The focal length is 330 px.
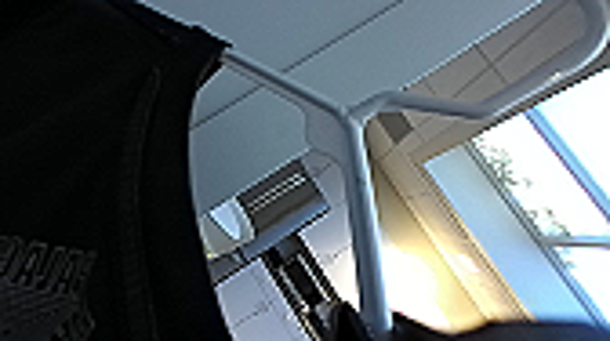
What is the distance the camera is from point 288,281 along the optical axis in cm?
361.1

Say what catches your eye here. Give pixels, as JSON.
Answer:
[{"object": "hanger", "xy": [361, 183]}, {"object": "black garment", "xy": [88, 183]}]
